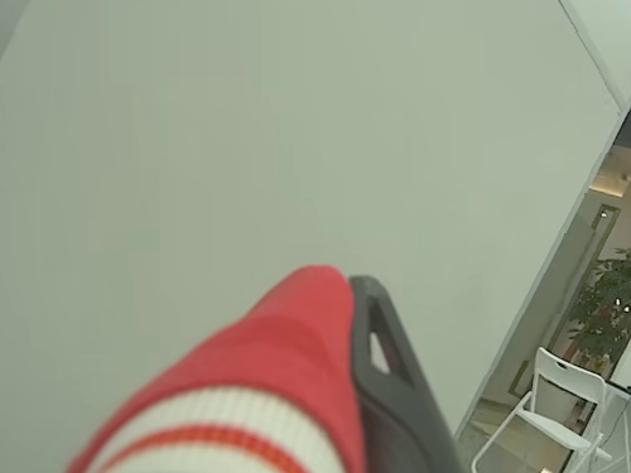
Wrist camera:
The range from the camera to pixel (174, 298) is 634 millimetres.
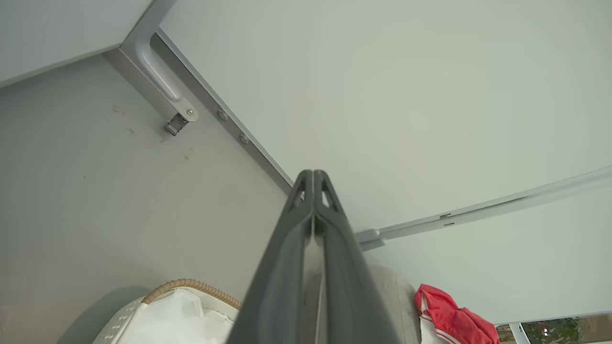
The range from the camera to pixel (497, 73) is 500 millimetres.
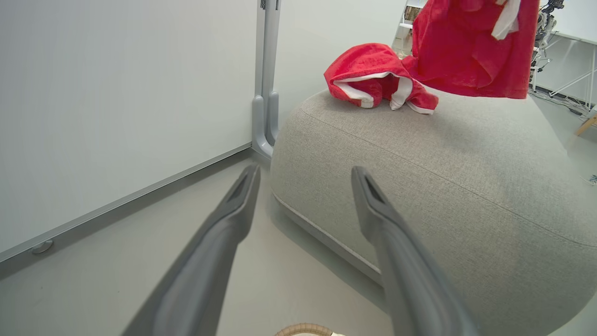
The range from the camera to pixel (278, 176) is 499 millimetres.
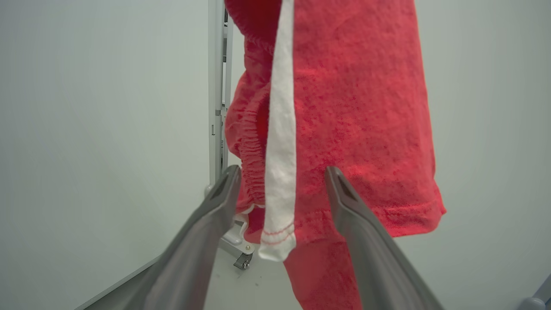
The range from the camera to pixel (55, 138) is 368 millimetres.
